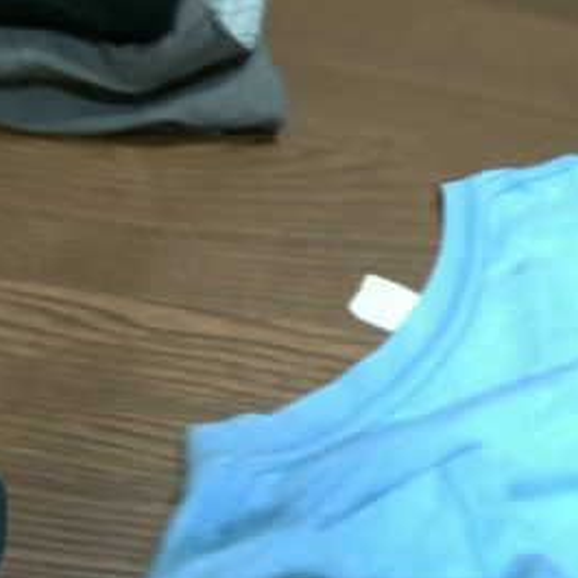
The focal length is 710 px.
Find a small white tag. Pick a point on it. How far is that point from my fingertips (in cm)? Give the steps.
Where the fingertips would meet: at (337, 500), depth ≈ 9.5 cm
Small white tag: at (382, 302), depth ≈ 29.4 cm
Ahead = object depth − fingertip depth = 29.4 − 9.5 = 19.9 cm
Right of the fingertips ≈ 1.7 cm
Down from the fingertips ≈ -1.2 cm
Total distance = √(ahead² + right² + down²) = √(19.9² + 1.7² + (-1.2)²) = 20.0 cm
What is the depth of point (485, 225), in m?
0.345
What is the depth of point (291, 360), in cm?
26.2
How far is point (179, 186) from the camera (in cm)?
32.0
